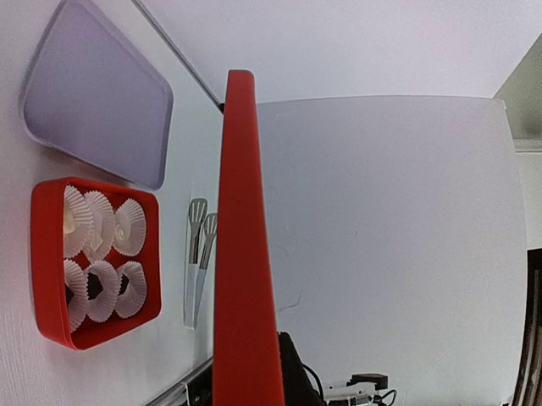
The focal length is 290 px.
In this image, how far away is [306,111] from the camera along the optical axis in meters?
0.872

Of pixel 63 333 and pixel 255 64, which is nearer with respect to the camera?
pixel 63 333

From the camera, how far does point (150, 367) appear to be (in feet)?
1.377

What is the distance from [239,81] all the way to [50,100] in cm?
28.6

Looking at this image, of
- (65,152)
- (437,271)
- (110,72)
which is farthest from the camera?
(437,271)

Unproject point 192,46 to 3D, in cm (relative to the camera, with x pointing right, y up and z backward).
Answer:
(-16.8, 36.3, -60.8)

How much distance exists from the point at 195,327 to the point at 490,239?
34.00 inches

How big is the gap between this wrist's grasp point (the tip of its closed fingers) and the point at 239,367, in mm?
42

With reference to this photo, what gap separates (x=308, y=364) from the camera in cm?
73.4

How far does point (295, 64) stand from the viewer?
2.304 ft

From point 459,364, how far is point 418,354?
6.03 inches

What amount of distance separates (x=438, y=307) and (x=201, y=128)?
822mm

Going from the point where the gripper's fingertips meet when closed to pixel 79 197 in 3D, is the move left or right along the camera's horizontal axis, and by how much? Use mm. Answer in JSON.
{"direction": "left", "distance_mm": 214}

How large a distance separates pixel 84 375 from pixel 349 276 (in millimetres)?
677

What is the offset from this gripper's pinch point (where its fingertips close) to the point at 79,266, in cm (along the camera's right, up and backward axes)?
(-21.3, -2.6, -18.8)

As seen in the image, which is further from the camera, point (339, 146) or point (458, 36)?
point (339, 146)

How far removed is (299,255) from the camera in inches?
31.47

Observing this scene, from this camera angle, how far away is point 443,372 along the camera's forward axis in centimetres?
63.2

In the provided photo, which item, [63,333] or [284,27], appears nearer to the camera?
[63,333]

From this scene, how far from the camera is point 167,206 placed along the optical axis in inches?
21.11

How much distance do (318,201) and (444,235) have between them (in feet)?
1.285

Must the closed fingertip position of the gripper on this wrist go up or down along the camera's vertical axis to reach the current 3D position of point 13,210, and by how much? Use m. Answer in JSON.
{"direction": "up", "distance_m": 0.040}

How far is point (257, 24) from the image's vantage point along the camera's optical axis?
54.7 cm

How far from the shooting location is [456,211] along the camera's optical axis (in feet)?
2.348

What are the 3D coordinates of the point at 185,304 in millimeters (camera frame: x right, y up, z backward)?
(-168, -228, -576)

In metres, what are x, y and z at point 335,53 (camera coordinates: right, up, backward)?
(0.182, 0.362, -0.644)

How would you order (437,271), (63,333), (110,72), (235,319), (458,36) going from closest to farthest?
(235,319), (63,333), (110,72), (458,36), (437,271)
